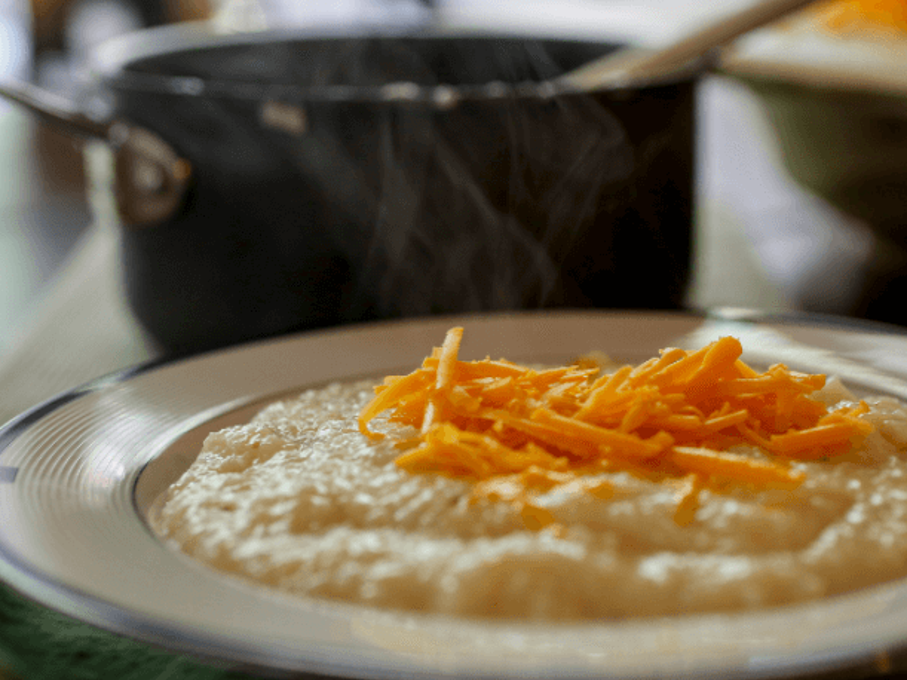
Which has the larger distance to the camera, the pile of shredded cheddar at (612, 422) or the folded napkin at (46, 354)? Return JSON. Answer: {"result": "folded napkin"}
What's the overall length of the pile of shredded cheddar at (612, 422) (centimeters)? Return JSON. Answer: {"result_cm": 11.3}
